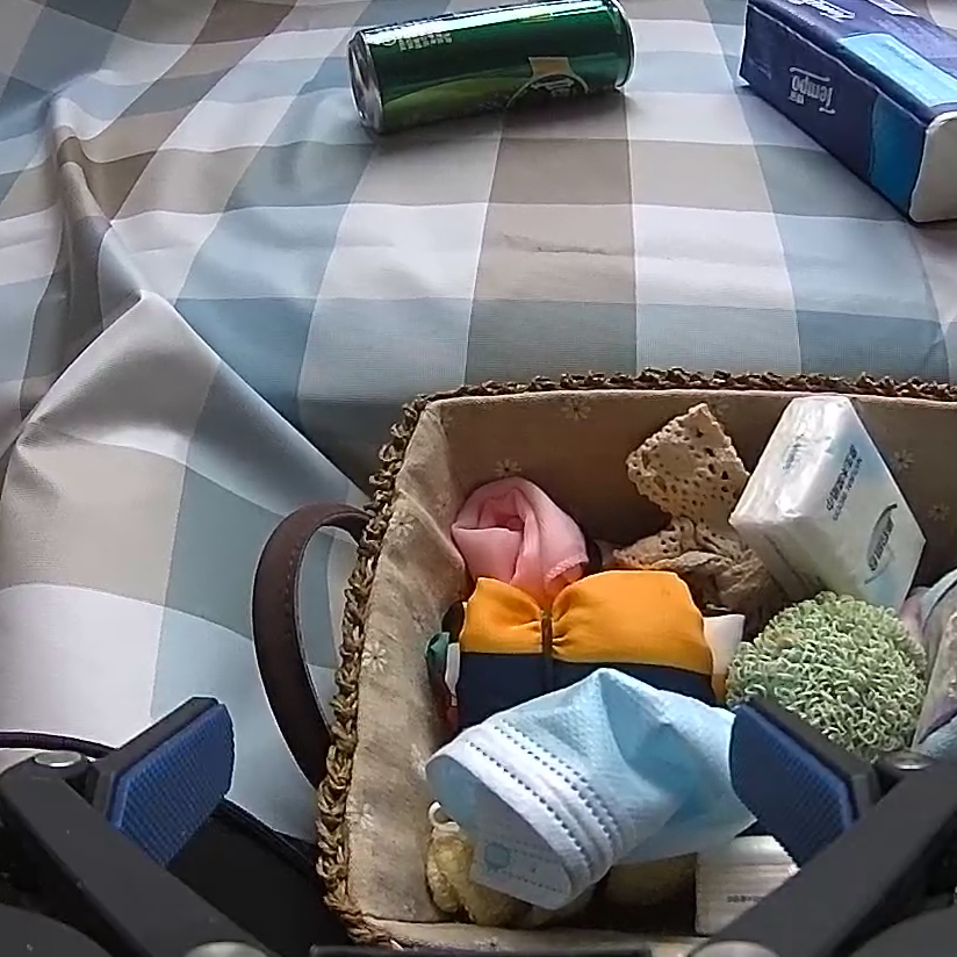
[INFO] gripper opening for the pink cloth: 0.039 metres
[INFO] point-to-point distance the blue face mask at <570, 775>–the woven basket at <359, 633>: 0.083 metres
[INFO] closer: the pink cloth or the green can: the pink cloth
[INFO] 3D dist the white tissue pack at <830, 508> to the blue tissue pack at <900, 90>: 0.213 metres
